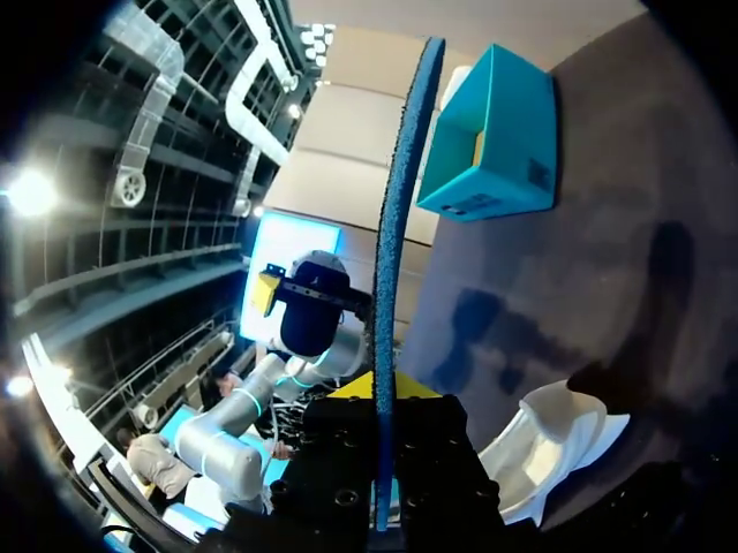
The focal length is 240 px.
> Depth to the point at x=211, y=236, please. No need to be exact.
173 in.
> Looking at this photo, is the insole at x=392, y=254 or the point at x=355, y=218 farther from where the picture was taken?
The point at x=355, y=218.
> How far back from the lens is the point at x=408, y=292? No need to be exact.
82 in.
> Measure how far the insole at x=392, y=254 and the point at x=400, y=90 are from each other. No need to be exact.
98 in.
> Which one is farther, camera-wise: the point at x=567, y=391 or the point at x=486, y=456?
The point at x=486, y=456.
